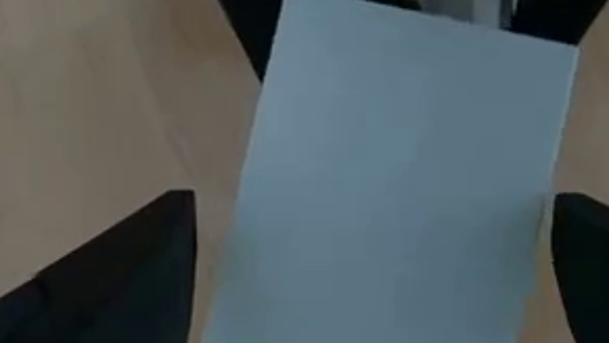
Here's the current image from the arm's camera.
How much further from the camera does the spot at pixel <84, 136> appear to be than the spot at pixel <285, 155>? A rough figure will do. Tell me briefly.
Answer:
9 centimetres behind.
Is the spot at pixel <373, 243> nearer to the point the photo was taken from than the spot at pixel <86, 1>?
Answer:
yes
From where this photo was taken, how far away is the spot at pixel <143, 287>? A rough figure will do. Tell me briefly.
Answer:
Somewhere near 8 centimetres.
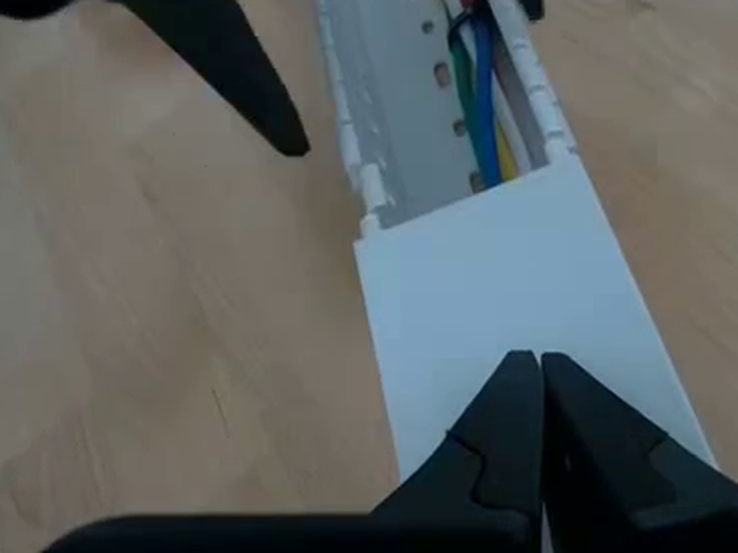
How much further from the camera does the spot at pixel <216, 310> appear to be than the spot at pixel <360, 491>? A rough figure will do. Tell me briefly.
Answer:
6 centimetres behind.
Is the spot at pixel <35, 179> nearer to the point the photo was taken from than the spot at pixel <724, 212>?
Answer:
no
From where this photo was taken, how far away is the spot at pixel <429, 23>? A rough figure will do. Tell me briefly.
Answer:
Somewhere near 18 centimetres.
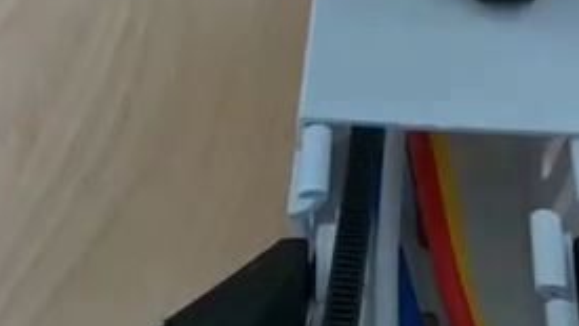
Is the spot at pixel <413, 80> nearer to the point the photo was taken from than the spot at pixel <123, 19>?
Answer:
yes
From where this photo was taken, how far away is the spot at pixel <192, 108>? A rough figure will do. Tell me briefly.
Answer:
Somewhere near 18 centimetres.
